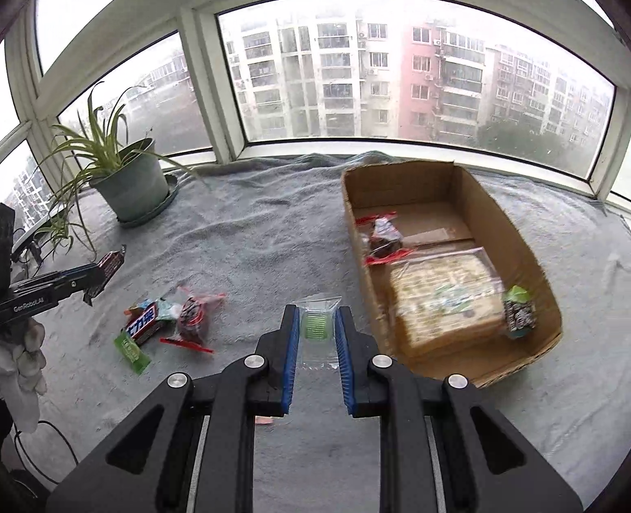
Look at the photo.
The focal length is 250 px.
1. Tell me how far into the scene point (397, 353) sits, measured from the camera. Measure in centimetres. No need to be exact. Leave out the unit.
19
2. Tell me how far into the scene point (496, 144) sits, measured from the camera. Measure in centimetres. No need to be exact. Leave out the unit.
36
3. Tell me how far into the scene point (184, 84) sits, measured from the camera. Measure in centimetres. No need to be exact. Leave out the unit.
36
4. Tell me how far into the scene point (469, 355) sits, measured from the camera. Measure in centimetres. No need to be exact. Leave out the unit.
19
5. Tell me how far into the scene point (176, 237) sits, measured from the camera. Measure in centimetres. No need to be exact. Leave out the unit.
34
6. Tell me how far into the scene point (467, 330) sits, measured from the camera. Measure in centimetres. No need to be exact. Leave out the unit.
17
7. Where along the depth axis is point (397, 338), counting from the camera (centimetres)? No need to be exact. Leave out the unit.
19
